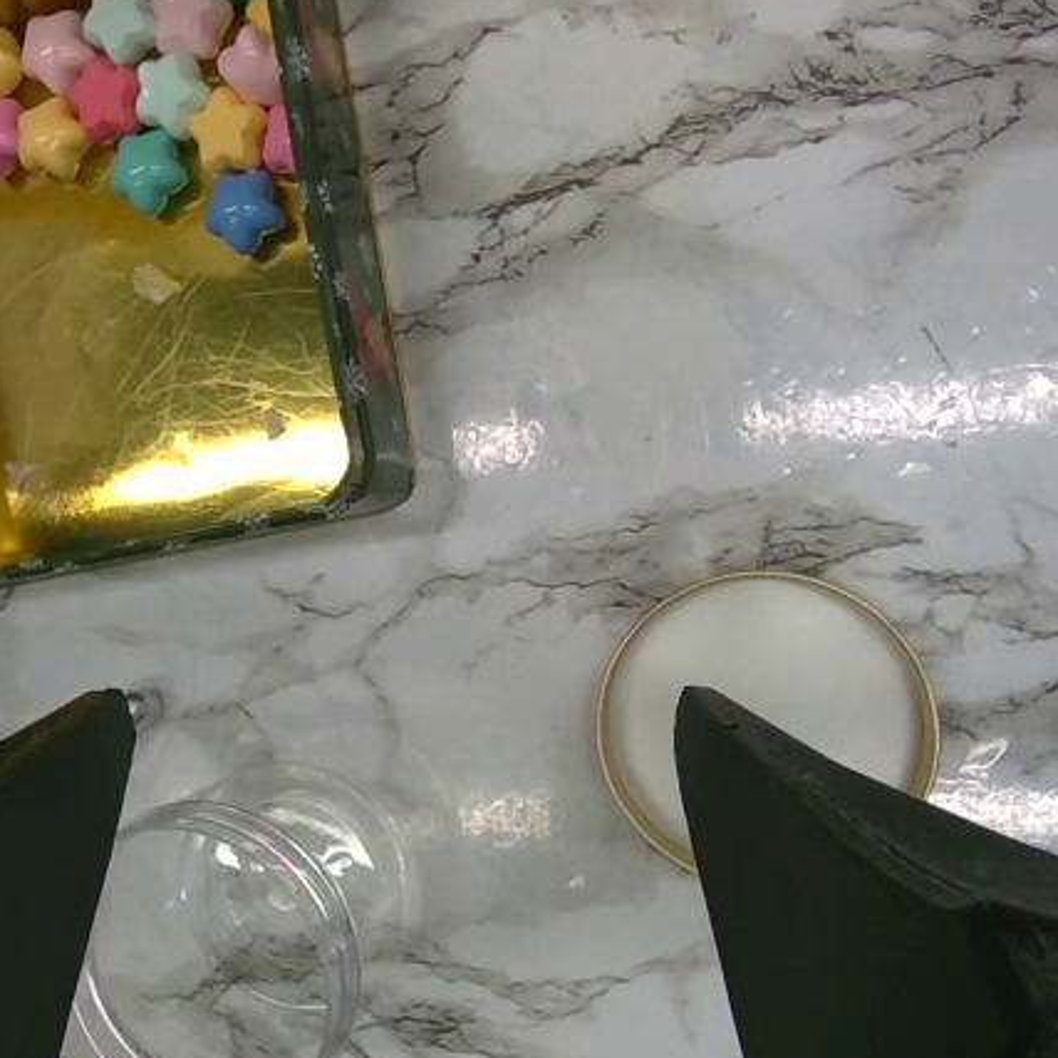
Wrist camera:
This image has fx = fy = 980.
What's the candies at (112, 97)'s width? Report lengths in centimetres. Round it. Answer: 2 centimetres
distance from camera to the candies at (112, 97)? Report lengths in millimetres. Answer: 283 millimetres
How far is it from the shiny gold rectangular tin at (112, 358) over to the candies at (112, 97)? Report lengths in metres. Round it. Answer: 0.08 metres
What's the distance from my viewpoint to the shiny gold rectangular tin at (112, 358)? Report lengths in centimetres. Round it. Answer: 30 centimetres
